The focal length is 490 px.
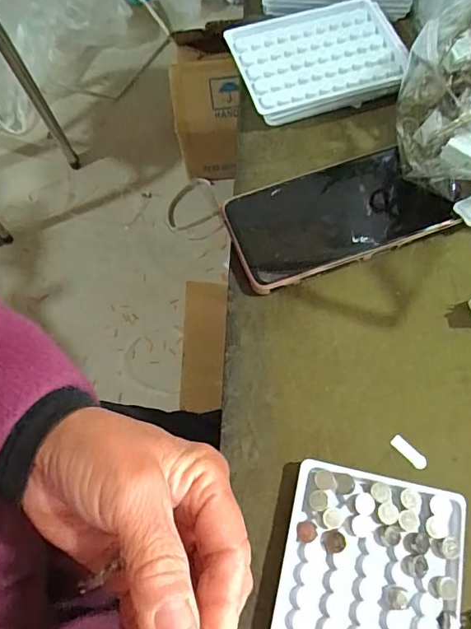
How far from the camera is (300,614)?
25.6cm

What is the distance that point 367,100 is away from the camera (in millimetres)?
390

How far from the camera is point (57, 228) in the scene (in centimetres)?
124.3

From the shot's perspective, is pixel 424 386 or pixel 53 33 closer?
pixel 424 386

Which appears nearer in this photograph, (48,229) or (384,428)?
(384,428)

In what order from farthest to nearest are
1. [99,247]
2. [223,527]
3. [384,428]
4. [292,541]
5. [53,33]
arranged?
1. [53,33]
2. [99,247]
3. [384,428]
4. [292,541]
5. [223,527]

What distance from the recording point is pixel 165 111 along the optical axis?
4.190 feet

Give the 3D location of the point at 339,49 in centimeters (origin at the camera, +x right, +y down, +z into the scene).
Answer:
(8.5, -21.4, 40.2)

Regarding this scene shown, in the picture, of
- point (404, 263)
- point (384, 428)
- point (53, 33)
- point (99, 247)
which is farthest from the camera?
point (53, 33)

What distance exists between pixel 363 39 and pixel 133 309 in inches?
33.57

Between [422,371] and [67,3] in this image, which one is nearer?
[422,371]

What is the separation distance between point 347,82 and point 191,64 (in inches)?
32.21

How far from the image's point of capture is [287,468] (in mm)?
293

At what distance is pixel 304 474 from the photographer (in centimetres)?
28.1

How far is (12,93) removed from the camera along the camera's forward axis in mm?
1356

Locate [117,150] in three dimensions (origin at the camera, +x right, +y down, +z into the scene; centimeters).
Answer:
(-31.4, -43.7, 132.9)

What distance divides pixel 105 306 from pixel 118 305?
30 millimetres

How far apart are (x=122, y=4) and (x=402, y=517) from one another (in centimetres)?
161.5

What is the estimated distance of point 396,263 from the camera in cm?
34.6

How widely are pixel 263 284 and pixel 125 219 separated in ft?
3.275

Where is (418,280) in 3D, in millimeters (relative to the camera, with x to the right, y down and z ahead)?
(127, -24, 340)

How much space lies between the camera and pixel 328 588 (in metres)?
0.262

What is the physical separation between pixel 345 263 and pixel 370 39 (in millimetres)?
200
